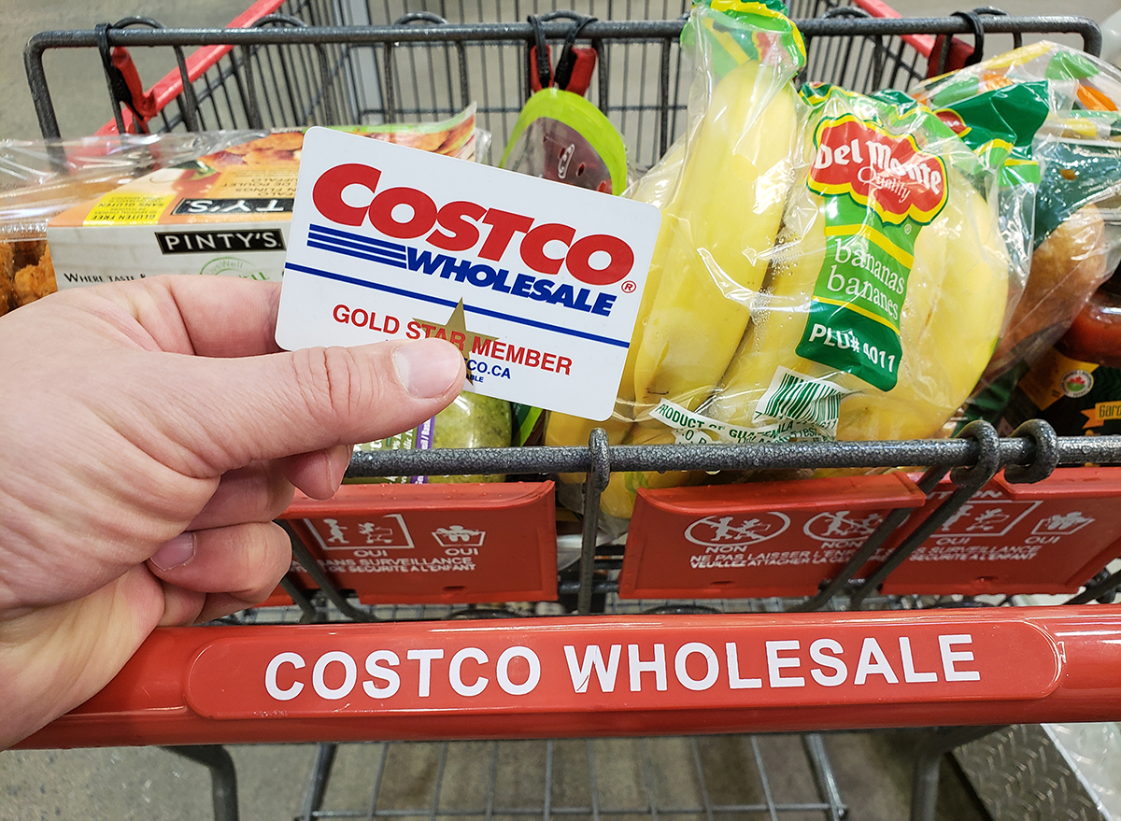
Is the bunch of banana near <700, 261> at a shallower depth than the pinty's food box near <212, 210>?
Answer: yes
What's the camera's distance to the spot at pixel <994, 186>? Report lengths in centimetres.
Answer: 32.6 cm
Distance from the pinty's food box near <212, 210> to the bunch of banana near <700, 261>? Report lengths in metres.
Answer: 0.222 m
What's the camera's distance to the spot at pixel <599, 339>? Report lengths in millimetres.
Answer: 247 mm
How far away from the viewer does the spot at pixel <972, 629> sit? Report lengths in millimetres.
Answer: 271 mm
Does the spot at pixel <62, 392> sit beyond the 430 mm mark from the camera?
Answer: no
